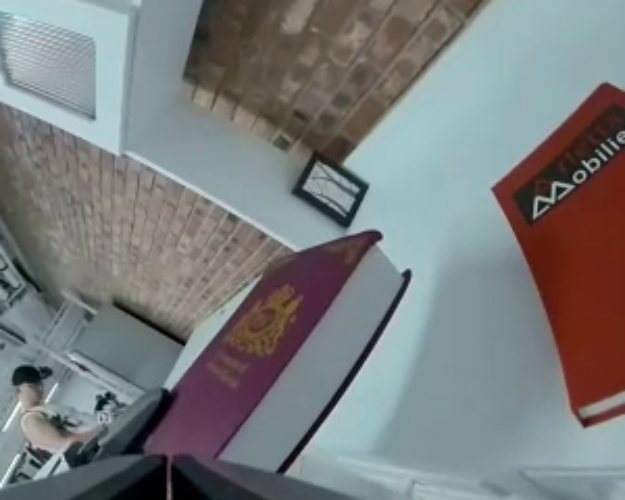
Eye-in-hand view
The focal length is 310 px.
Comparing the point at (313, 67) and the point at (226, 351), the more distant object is the point at (313, 67).
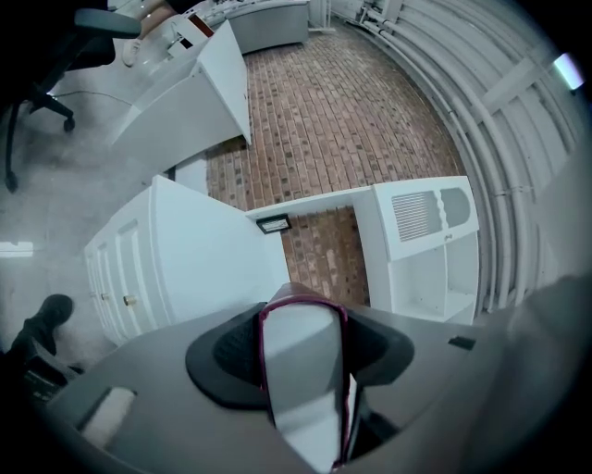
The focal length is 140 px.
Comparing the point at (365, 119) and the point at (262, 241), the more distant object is the point at (365, 119).
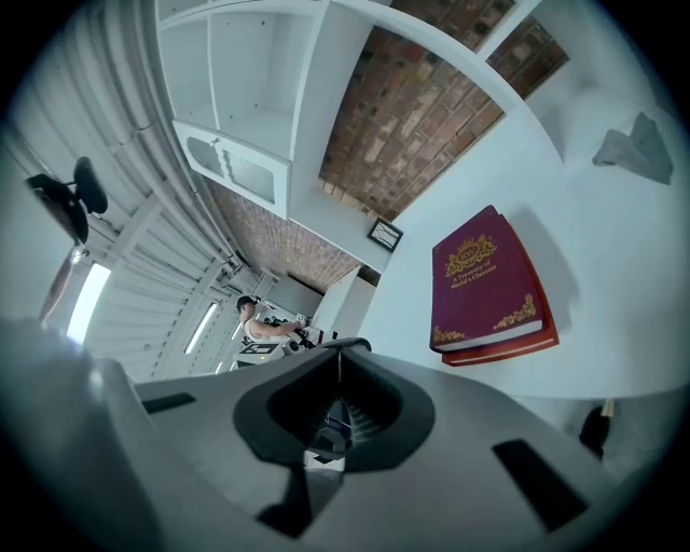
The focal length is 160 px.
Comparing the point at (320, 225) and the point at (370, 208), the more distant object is the point at (370, 208).
